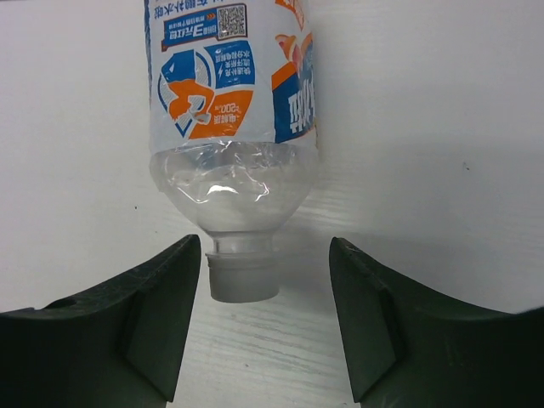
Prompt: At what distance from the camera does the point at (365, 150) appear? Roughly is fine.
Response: 0.16 meters

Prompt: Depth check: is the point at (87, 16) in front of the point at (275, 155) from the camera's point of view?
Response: no

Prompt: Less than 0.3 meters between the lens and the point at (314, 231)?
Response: yes

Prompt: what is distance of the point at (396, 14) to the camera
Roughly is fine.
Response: 0.16 meters

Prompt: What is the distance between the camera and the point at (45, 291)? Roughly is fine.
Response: 0.21 meters

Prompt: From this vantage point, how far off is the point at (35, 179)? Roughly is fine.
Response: 0.22 meters

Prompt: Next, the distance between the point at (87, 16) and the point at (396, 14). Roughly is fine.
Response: 0.18 meters

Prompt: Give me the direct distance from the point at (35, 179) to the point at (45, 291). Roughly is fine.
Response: 0.07 meters

